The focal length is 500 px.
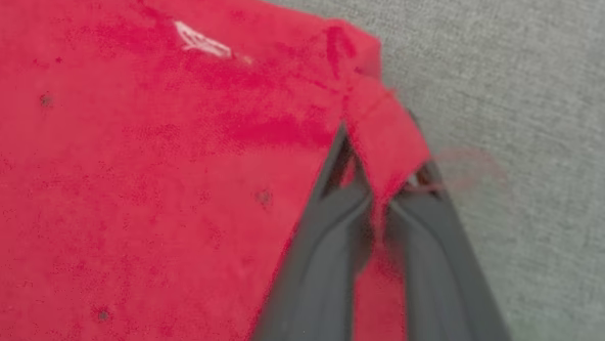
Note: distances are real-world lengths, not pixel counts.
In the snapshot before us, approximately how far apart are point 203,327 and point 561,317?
0.096 m

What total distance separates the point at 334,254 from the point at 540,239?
8.9cm

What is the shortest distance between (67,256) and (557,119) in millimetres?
143

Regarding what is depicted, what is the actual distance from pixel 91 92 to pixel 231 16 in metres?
0.045

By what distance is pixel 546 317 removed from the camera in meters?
0.135

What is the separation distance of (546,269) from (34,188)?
0.471 ft

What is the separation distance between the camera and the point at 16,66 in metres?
0.155

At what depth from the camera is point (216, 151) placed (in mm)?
145

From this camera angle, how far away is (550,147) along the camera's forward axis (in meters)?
0.139

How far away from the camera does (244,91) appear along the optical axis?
14.6cm

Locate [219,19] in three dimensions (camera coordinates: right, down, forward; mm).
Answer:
(-25, -44, 147)

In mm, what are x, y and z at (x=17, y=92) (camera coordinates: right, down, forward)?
(-82, -23, 154)

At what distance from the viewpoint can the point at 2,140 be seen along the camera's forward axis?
0.502 ft

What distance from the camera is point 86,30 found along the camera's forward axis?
0.153 meters

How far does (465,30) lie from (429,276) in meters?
0.100

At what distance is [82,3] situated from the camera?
0.504ft

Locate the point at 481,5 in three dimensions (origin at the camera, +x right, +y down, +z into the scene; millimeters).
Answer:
(55, -51, 145)

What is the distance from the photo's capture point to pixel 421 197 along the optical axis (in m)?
0.079
